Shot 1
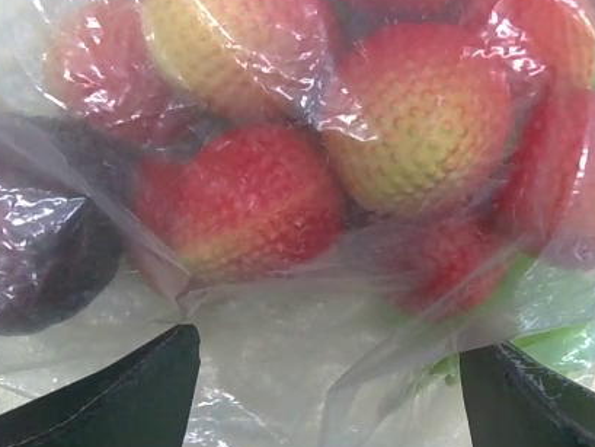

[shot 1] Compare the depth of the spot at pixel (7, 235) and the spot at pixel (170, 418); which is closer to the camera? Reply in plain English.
Between the spot at pixel (7, 235) and the spot at pixel (170, 418), the one more in the foreground is the spot at pixel (170, 418).
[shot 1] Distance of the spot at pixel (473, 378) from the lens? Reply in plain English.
Along the camera's viewing axis, the spot at pixel (473, 378) is 5.1 inches out.
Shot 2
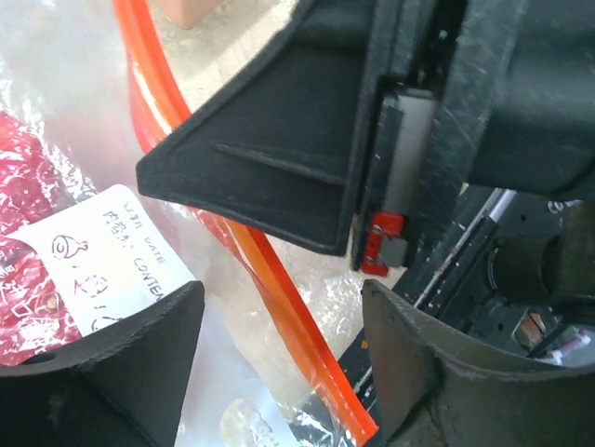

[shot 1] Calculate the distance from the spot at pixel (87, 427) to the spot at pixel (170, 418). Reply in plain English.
The vector from the spot at pixel (87, 427) to the spot at pixel (170, 418) has a length of 1.6 inches.
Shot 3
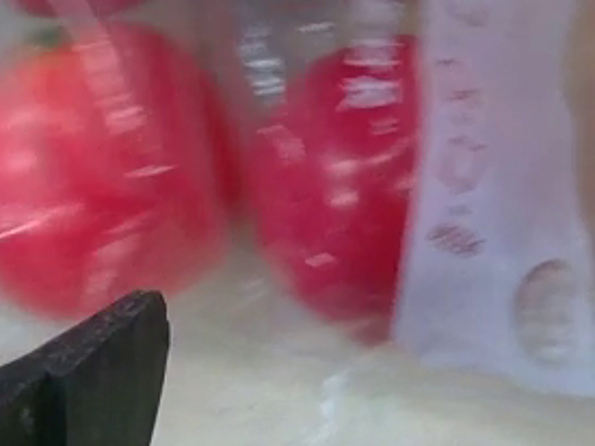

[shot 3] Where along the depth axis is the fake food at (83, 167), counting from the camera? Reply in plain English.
Seen from the camera, the fake food at (83, 167) lies at a depth of 8.2 inches.
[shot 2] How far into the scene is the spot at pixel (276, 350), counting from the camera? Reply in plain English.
The z-distance from the camera to the spot at pixel (276, 350) is 11.4 inches.
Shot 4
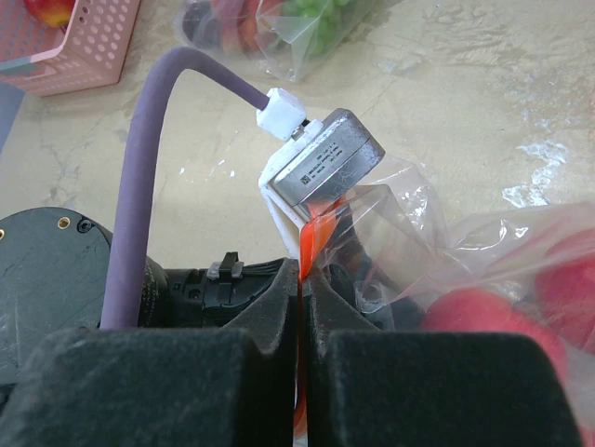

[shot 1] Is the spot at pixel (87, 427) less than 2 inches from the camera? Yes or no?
no
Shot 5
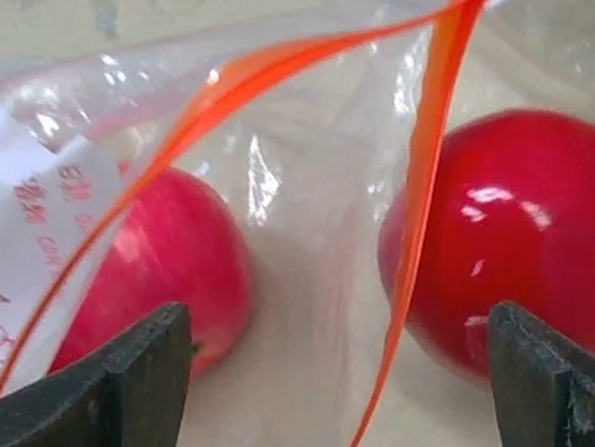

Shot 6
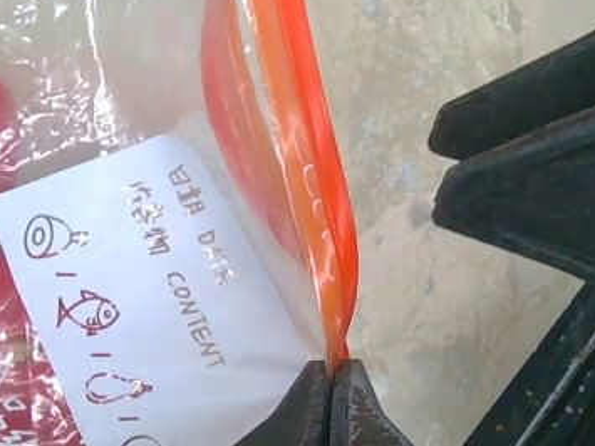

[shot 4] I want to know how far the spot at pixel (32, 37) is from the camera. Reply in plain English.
The spot at pixel (32, 37) sits 22.5 inches from the camera.
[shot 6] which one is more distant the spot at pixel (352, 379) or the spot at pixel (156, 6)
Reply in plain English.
Of the spot at pixel (352, 379) and the spot at pixel (156, 6), the more distant from the viewpoint is the spot at pixel (156, 6).
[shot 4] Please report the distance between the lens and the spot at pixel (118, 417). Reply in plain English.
From where the picture was taken, the spot at pixel (118, 417) is about 1.2 inches away.
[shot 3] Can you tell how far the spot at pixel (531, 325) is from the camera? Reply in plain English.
In camera coordinates, the spot at pixel (531, 325) has a depth of 7.6 inches.
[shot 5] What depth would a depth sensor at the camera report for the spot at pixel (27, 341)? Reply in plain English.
The spot at pixel (27, 341) is at a depth of 6.8 inches.
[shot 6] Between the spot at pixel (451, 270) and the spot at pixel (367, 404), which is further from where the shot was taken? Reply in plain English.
As for the spot at pixel (367, 404) and the spot at pixel (451, 270), the farther away is the spot at pixel (451, 270).
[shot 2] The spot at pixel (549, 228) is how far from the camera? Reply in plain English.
The scene depth at the spot at pixel (549, 228) is 14.3 inches.
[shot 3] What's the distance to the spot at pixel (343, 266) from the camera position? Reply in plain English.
The distance from the camera to the spot at pixel (343, 266) is 7.7 inches.
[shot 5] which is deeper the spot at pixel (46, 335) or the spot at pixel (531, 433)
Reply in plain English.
Between the spot at pixel (531, 433) and the spot at pixel (46, 335), the one that lies farther from the camera is the spot at pixel (46, 335).
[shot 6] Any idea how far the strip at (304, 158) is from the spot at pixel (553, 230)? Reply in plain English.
A straight line from the strip at (304, 158) to the spot at pixel (553, 230) would be 2.0 inches long.
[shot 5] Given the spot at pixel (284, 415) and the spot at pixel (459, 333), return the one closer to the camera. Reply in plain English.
Measured from the camera, the closer of the spot at pixel (284, 415) and the spot at pixel (459, 333) is the spot at pixel (459, 333).
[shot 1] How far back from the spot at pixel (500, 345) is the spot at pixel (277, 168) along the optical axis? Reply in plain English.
The extra depth of the spot at pixel (277, 168) over the spot at pixel (500, 345) is 1.5 inches.
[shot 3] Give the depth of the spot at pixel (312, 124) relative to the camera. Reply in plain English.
From where the picture was taken, the spot at pixel (312, 124) is about 7.7 inches away.
